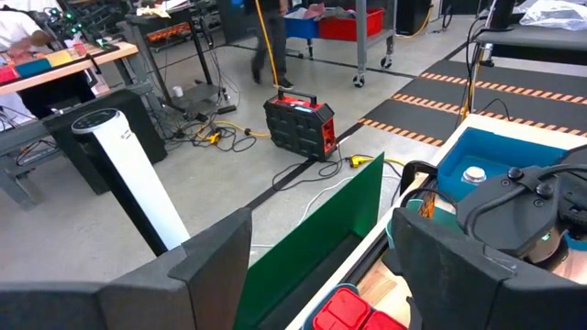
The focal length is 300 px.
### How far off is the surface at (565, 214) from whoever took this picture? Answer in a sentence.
I'd estimate 0.8 ft.

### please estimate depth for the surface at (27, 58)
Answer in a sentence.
Its depth is about 6.9 ft.

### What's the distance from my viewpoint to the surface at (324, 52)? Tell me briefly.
13.5 ft, roughly.

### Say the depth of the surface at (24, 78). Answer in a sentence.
It's roughly 6.3 ft from the lens.

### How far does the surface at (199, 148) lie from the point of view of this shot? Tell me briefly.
8.5 ft.

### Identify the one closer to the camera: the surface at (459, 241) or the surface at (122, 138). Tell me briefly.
The surface at (459, 241), it seems.

